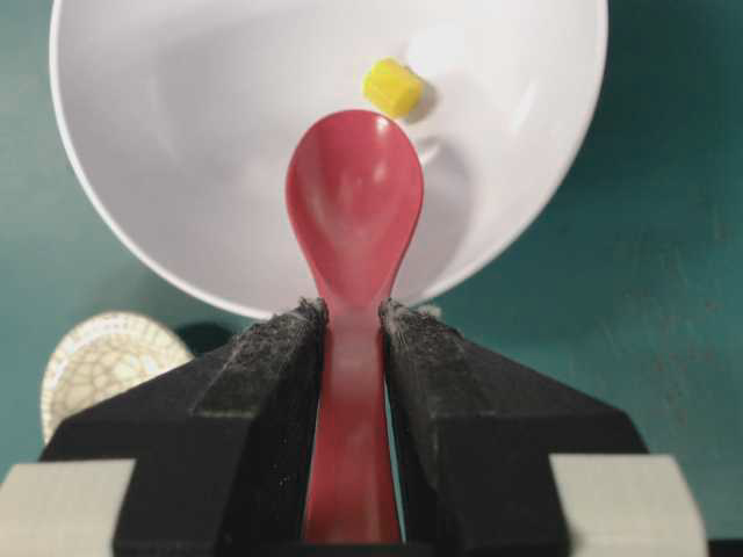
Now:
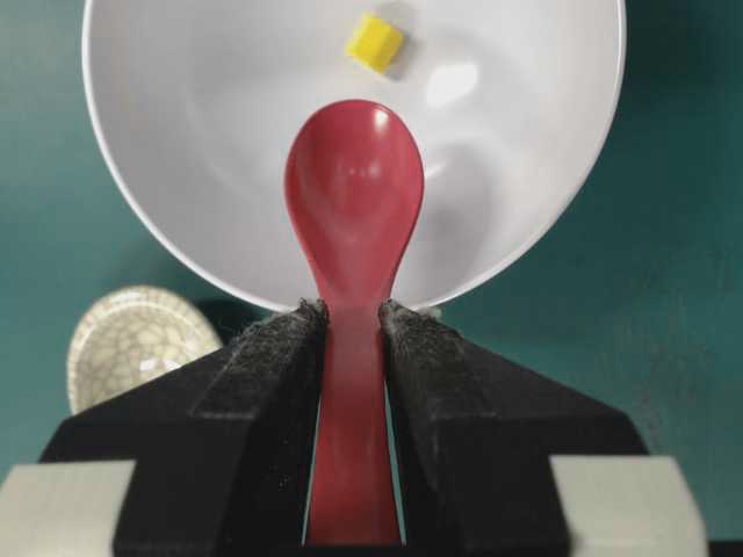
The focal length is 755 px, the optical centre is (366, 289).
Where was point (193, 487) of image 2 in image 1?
on the gripper
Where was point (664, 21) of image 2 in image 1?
out of view
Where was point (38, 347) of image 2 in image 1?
[18, 402]
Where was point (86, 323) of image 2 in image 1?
[56, 359]
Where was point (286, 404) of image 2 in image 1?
on the gripper
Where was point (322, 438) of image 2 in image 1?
moved
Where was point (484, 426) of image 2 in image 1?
on the gripper
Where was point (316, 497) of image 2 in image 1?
moved
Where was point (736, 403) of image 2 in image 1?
out of view
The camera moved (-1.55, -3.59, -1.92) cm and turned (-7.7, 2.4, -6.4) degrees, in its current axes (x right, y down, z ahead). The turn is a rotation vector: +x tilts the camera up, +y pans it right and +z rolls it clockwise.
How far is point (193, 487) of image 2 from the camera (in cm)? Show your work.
Match in image 1: it moves with the camera, so can't triangulate
Estimated depth ≈ 7.6 cm
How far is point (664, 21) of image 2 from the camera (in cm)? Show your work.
Match in image 1: out of view, so can't triangulate
Estimated depth ≈ 25.4 cm
